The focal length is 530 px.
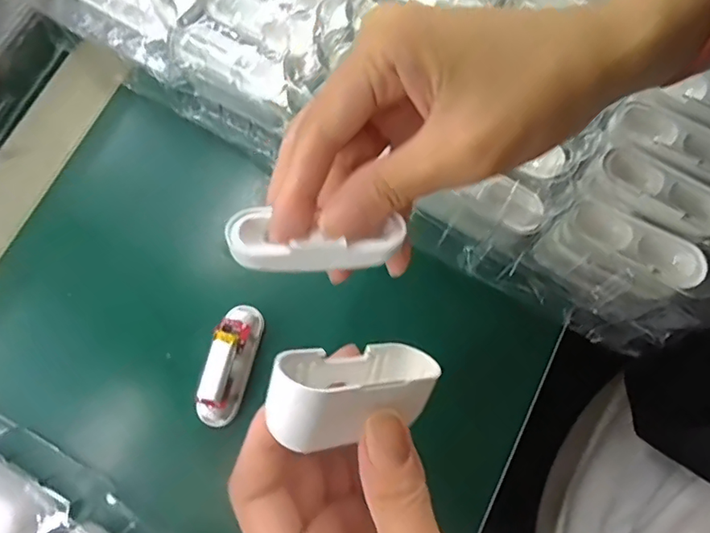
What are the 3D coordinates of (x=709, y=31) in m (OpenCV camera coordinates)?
(0.127, -0.084, 0.192)

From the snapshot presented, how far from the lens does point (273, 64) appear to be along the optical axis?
28.8 cm

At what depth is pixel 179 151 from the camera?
371mm

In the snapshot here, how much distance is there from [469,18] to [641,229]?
0.468 feet

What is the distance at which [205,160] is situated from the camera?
381mm

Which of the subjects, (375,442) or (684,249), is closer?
(375,442)

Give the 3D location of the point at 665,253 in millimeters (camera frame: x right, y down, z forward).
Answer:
(147, -6, 253)

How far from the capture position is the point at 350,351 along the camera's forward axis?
199 mm

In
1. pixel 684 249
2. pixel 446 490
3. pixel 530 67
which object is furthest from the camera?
pixel 446 490

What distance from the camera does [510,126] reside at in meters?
0.171

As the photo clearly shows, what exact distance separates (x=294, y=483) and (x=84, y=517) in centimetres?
14.1

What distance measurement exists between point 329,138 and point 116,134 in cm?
22.5

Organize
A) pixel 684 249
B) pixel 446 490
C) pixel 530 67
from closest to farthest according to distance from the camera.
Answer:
pixel 530 67
pixel 684 249
pixel 446 490

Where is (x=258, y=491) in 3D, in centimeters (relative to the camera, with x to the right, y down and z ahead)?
(-3.3, 7.8, 18.5)

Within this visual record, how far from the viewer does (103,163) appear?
34.9cm

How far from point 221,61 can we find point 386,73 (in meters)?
0.146

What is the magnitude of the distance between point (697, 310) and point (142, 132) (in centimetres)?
33.6

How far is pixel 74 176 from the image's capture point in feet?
1.115

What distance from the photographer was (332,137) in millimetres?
184

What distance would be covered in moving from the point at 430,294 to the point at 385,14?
17.4cm

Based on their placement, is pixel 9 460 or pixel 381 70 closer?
pixel 381 70

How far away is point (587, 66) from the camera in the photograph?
17.5 centimetres

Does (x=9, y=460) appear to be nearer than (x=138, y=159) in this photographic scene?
Yes
